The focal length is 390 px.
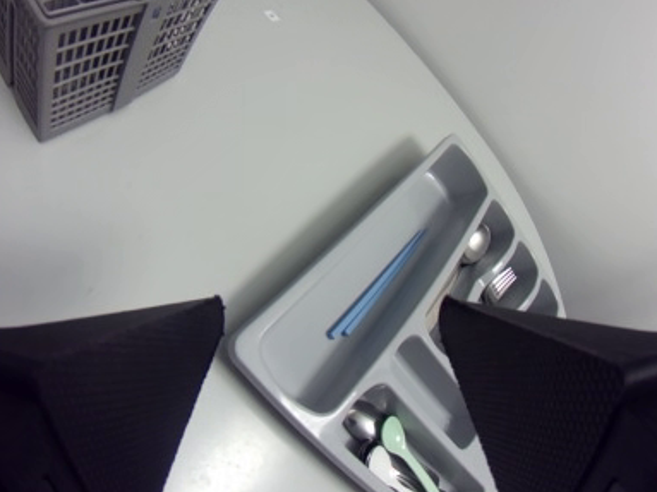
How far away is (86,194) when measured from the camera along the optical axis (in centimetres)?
23.0

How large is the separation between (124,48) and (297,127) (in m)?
0.202

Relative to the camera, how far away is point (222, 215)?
291mm

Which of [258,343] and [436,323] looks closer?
[258,343]

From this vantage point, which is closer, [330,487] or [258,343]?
[258,343]

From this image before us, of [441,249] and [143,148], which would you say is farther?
[441,249]

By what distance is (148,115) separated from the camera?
0.908ft

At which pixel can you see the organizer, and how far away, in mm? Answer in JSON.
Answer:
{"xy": [299, 321], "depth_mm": 298}

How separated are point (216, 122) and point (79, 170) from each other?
0.128 m

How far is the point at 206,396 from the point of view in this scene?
23.7 cm

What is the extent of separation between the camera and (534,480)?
63 millimetres

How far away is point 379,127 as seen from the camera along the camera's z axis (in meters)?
0.451

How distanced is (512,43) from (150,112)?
0.550 m

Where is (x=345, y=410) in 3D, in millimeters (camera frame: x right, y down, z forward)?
(11, 114, 253)

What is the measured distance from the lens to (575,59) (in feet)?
1.554

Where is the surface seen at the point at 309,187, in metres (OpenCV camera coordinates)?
(-0.017, -0.053, 0.353)

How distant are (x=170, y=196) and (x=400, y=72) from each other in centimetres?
41.3

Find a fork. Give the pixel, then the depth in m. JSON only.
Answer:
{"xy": [498, 280], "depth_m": 0.457}

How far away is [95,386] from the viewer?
5.5 centimetres
